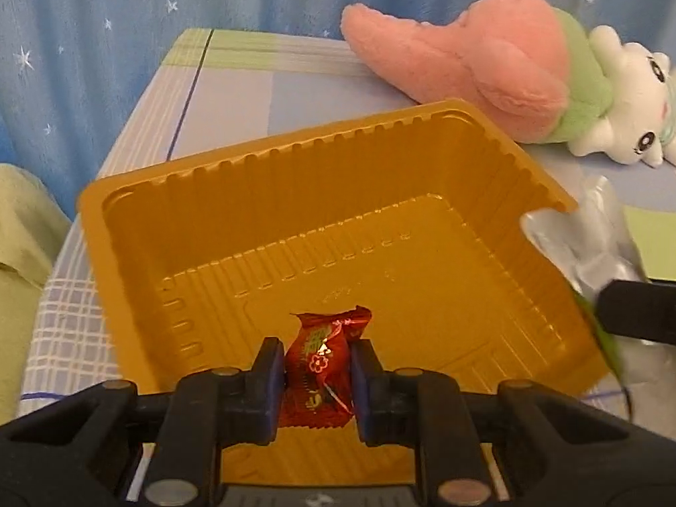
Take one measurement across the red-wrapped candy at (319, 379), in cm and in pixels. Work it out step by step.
Real size: about 3.7 cm
Opposite edges: (311, 429), (332, 313)
Size in pixels = sqrt((332 - 311)^2 + (429 - 313)^2) = 118 px
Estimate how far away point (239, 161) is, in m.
0.285
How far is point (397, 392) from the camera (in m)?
0.102
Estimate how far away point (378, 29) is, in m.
0.435
